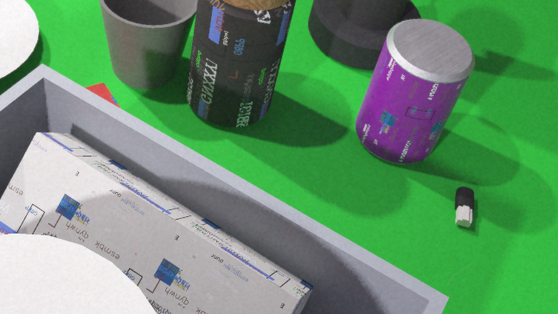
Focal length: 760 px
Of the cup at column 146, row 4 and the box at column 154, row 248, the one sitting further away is the cup.
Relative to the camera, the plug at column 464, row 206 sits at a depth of 636 mm.
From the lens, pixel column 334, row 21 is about 725 mm away.
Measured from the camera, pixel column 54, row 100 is 510 mm away.
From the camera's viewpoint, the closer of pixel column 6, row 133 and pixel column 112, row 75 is pixel column 6, row 133.
